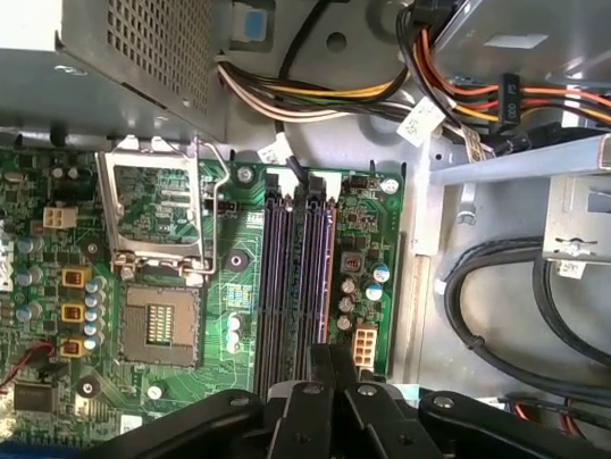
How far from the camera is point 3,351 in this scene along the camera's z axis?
0.761 ft

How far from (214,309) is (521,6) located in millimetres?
181

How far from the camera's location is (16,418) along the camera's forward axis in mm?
235

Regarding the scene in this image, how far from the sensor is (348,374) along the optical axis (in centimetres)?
13.6

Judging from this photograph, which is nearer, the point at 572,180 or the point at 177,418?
the point at 177,418

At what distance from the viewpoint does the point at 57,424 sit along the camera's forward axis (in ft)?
0.770

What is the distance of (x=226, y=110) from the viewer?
227 mm

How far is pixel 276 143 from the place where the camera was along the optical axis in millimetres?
225

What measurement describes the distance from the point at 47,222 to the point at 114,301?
0.167 feet

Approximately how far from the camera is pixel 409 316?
0.238m

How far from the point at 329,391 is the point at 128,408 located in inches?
6.28

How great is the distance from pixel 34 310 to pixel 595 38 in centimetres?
27.1

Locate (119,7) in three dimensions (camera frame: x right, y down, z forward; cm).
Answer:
(-4.3, -5.2, 10.4)

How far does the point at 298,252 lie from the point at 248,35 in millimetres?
112

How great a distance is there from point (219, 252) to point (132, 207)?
50 millimetres

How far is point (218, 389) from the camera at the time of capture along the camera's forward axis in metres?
0.232

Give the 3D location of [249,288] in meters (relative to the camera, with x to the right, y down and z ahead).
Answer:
(-0.029, 0.030, 0.228)

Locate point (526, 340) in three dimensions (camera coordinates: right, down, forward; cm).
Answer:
(12.0, 6.0, 24.3)

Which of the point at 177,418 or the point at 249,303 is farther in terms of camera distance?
the point at 249,303

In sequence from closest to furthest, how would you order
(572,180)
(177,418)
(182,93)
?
(177,418)
(182,93)
(572,180)

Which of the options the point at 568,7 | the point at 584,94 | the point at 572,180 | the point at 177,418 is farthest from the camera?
the point at 584,94

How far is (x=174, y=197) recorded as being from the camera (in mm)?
225
